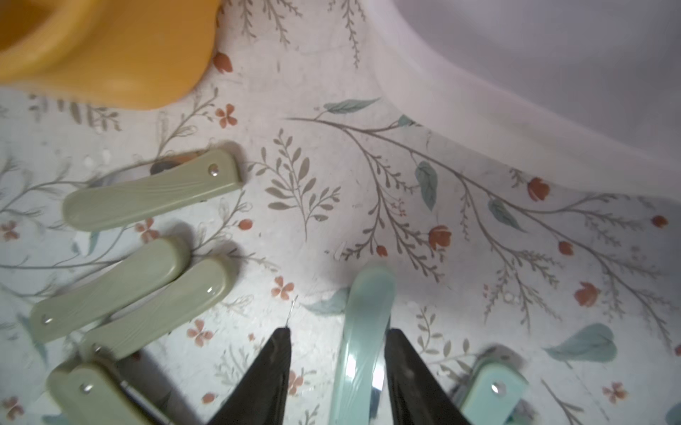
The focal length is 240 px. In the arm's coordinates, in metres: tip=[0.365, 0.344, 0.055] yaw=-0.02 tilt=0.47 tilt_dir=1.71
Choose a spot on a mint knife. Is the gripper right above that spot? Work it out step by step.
Mint knife: at (365, 323)
Where the gripper would land: (343, 310)
Error right in the image ≈ 0.012 m
Error up in the image ≈ -0.006 m
Image right, in the arm's axes = (cos(yaw), sin(yaw)) = (cos(-0.02), sin(-0.02)) = (1.000, -0.020)
Image up, in the arm's axes = (-sin(yaw), cos(yaw)) = (0.020, 1.000)
Move = error right × image right + error up × image up = 0.012 × (1.000, -0.020) + (-0.006) × (0.020, 1.000) = (0.012, -0.006) m
Goal = tip + move = (0.365, 0.344) + (0.012, -0.006) = (0.377, 0.338) m
Length of the move = √(0.012² + (-0.006)²) = 0.013 m
Lined up (within 0.02 m)? 0.013 < 0.02, so yes
